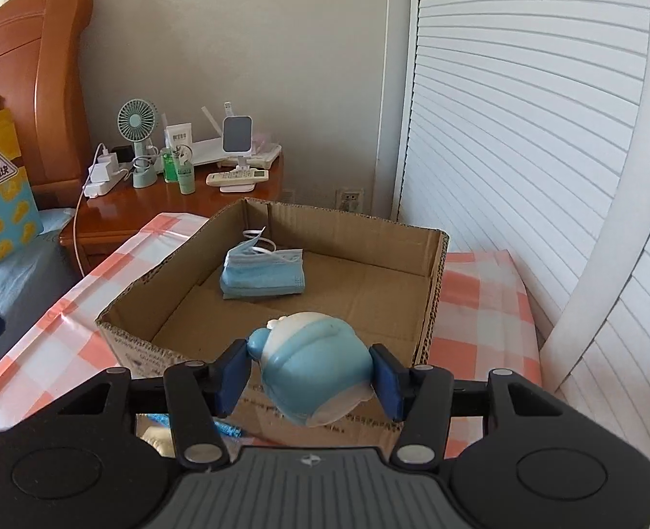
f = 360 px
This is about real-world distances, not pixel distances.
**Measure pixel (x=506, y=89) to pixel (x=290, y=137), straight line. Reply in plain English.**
The distance is about 0.64 m.

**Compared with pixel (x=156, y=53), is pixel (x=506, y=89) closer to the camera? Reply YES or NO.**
YES.

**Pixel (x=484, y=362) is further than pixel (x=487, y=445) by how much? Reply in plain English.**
Roughly 0.26 m farther from the camera.

